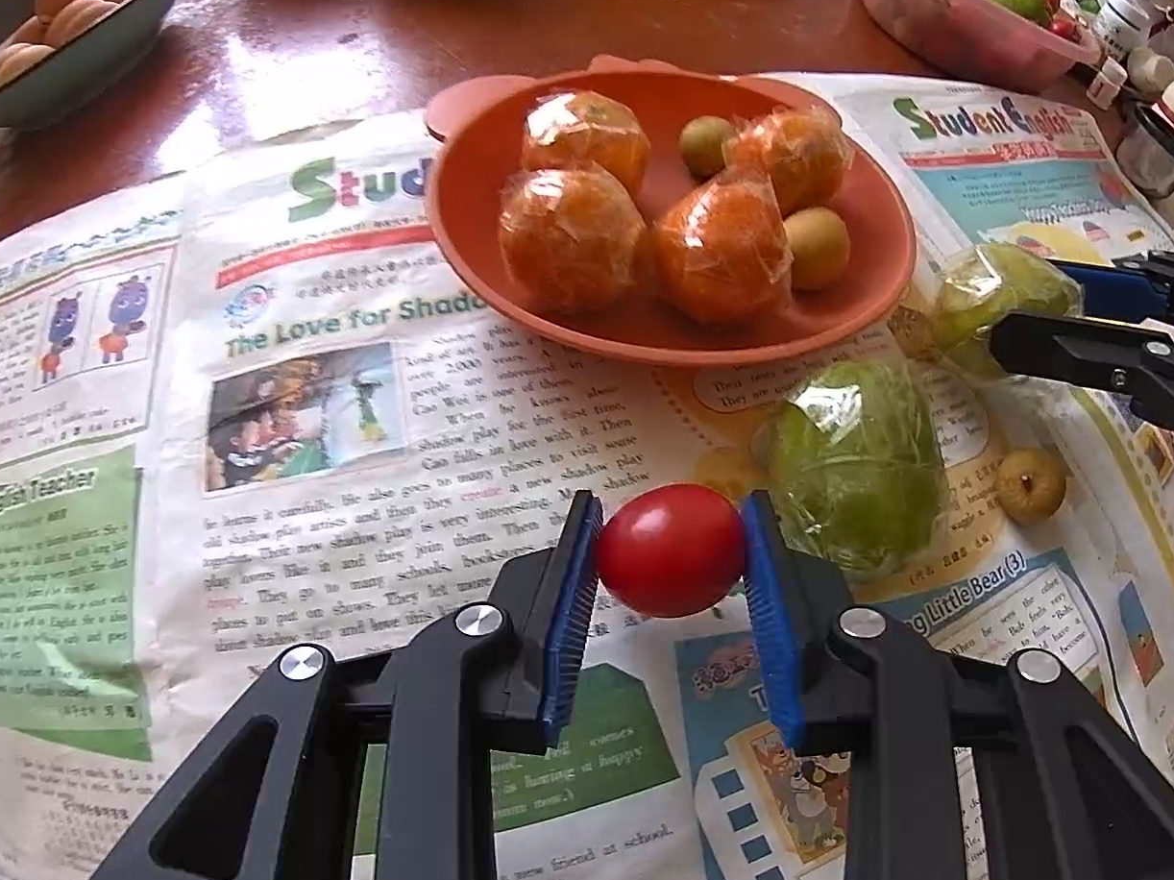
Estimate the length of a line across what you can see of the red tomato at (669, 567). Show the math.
Actual size ~ 2.6 cm
Edges: (669, 485), (669, 616)
Size in pixels = 616 - 485 = 131 px
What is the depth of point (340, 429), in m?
0.138
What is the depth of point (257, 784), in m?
0.046
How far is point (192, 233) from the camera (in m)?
0.159
